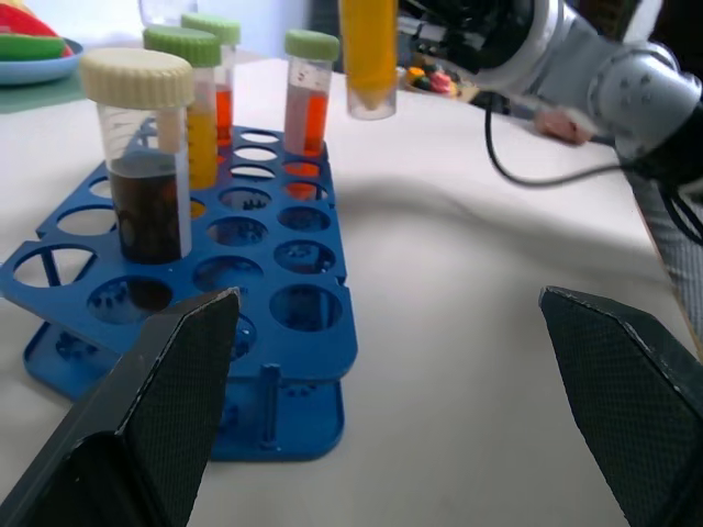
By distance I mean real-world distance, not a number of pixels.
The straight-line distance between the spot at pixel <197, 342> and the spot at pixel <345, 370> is 0.072 m.
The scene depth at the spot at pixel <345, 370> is 0.142 m.
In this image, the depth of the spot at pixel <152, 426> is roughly 0.062 m.
